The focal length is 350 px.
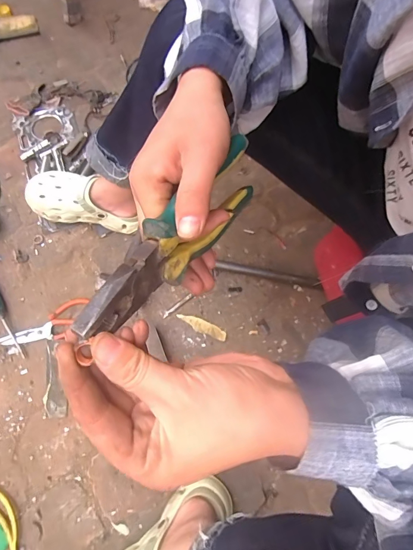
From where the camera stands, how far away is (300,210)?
0.84m

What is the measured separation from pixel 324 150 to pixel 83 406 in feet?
1.36

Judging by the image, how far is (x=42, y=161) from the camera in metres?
0.75

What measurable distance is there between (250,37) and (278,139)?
195 mm

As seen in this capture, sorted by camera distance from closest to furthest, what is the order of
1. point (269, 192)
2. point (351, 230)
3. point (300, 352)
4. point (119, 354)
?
point (119, 354) → point (351, 230) → point (300, 352) → point (269, 192)

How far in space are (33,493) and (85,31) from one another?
1069mm

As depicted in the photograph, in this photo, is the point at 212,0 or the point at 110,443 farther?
the point at 212,0

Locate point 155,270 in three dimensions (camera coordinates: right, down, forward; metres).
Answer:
(-0.034, -0.005, 0.226)

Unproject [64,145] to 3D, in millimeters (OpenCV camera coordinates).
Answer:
(-333, -309, 768)

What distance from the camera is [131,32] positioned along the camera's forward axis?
92.4 cm

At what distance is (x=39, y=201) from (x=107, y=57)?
19.21 inches

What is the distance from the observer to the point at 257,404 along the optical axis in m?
0.20

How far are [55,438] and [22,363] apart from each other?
14.5 centimetres

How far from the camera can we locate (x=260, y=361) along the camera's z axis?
0.770 feet

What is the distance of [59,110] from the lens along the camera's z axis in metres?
0.80

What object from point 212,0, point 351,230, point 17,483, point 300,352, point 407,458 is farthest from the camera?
point 300,352

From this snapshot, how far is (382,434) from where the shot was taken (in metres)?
0.22

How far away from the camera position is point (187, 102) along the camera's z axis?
233 millimetres

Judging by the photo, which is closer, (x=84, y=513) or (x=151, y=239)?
(x=151, y=239)

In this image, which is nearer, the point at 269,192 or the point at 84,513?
the point at 84,513

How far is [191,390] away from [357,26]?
0.947 ft

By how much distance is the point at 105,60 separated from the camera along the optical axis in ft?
2.84

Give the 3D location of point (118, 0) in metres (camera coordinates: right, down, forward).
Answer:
(-0.262, -0.819, 0.928)
